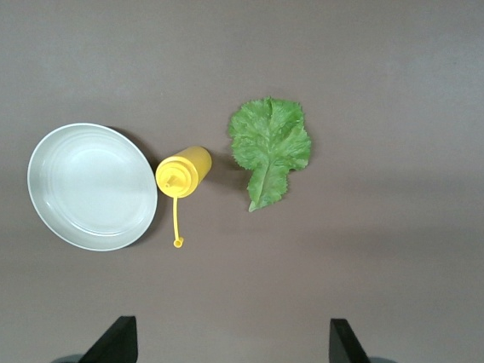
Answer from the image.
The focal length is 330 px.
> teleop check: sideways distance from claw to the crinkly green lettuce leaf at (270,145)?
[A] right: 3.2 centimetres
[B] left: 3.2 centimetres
[A] right: 3.2 centimetres
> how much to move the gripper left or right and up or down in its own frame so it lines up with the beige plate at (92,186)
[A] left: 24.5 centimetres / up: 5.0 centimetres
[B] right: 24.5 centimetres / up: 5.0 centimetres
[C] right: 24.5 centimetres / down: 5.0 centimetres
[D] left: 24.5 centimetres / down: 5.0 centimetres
[A] left: 24.5 centimetres / up: 5.0 centimetres
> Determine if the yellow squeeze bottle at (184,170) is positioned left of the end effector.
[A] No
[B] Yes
[B] Yes
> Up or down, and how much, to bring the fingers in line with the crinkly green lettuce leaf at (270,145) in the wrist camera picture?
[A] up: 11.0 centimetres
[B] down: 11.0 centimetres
[A] up: 11.0 centimetres
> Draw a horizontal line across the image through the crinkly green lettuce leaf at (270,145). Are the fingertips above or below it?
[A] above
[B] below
[B] below
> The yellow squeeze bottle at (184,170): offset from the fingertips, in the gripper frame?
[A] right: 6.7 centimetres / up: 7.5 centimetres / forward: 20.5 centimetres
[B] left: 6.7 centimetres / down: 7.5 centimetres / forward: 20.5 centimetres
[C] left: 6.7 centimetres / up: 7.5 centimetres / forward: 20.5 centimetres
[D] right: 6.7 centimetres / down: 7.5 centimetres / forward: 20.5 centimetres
[C] left: 6.7 centimetres / up: 7.5 centimetres / forward: 20.5 centimetres
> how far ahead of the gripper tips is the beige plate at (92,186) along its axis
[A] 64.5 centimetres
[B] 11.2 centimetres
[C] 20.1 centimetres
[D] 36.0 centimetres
[D] 36.0 centimetres
